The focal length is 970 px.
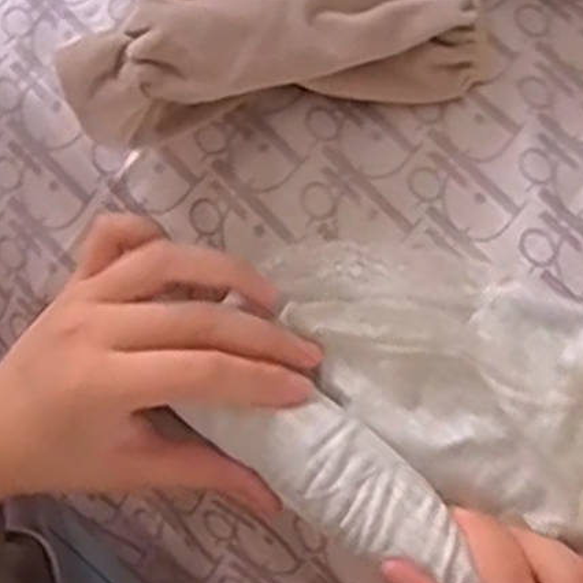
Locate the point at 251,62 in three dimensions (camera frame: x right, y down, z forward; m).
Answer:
(-0.015, -0.088, 0.366)

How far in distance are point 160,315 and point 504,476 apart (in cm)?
14.5

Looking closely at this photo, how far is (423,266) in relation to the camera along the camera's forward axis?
1.289ft

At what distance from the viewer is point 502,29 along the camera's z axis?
1.394 ft

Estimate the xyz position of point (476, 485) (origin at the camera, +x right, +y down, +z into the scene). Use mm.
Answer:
(72, 74, 382)

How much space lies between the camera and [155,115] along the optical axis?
0.40 meters

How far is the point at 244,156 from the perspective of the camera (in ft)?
1.34

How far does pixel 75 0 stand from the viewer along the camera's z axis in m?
0.43

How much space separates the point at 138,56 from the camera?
1.200 feet

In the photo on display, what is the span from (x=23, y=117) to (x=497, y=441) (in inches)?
9.43

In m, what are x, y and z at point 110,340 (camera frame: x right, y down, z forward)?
(-0.068, 0.018, 0.366)

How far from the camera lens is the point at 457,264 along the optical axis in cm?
39.2

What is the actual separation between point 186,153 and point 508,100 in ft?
0.46

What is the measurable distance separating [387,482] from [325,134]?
145 mm

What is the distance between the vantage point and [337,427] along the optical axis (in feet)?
1.24

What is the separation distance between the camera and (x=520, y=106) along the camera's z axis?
41.6cm

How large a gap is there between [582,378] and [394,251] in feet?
0.30

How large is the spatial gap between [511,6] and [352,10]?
8.4 centimetres
